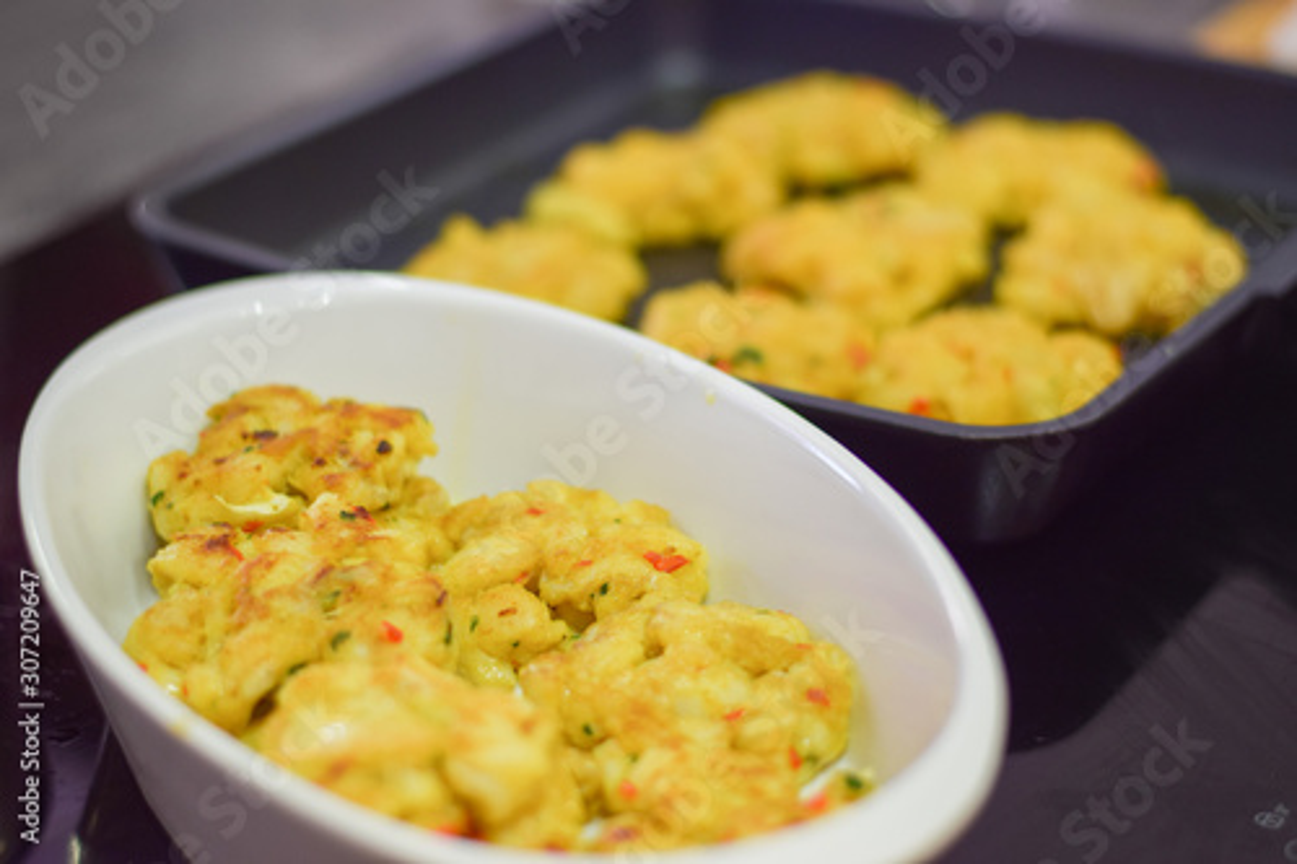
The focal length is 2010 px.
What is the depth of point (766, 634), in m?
0.484
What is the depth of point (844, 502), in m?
0.484
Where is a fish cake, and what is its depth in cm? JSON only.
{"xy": [426, 751], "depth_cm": 42.2}
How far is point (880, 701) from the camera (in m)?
0.470
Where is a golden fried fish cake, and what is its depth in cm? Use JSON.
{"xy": [696, 720], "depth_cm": 46.6}
